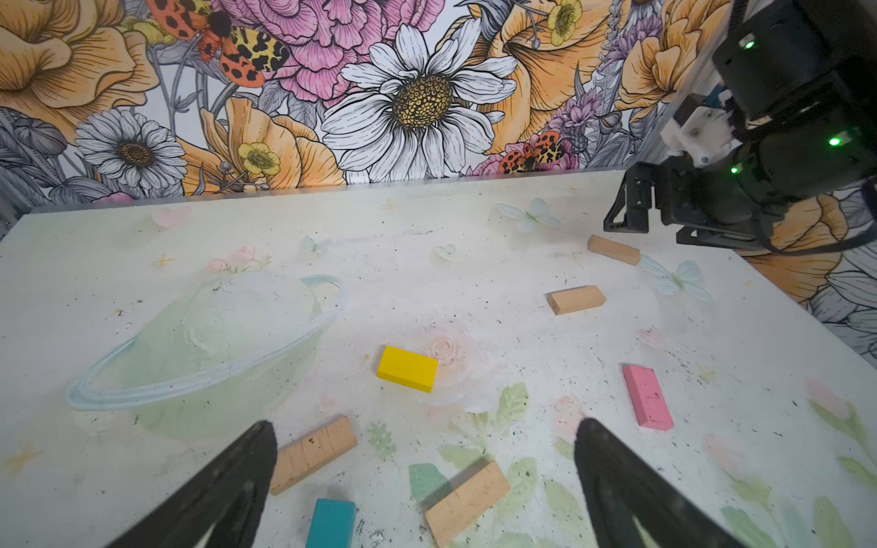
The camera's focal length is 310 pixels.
(1) Measuring each object's horizontal distance from the right edge of the image, which is farther, the tan bar or the pink block seen at (647, 397)?
(A) the pink block
(B) the tan bar
Solution: (B) the tan bar
(2) If this photo were rotated 90 degrees counterclockwise, would the teal block seen at (330, 522) be below or above the pink block seen at (647, 397)?
(A) above
(B) below
Solution: (B) below
(3) If a tool sits on the left side of the tan bar in the camera's view and pushes it sideways, will the tan bar move away from the gripper?
(A) no
(B) yes
Solution: (A) no
(4) Scanning this photo from bottom to top, which of the pink block seen at (647, 397) or the teal block seen at (330, 522) do you reach last?
(A) the pink block
(B) the teal block
Solution: (A) the pink block
